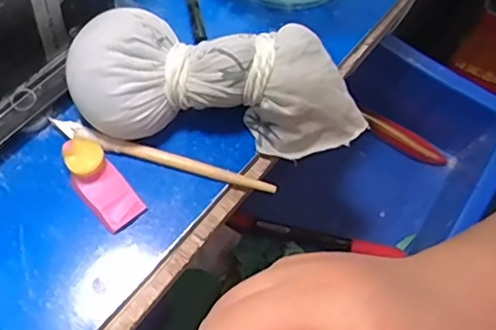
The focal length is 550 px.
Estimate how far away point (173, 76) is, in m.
0.251
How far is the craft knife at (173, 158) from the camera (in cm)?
27.9
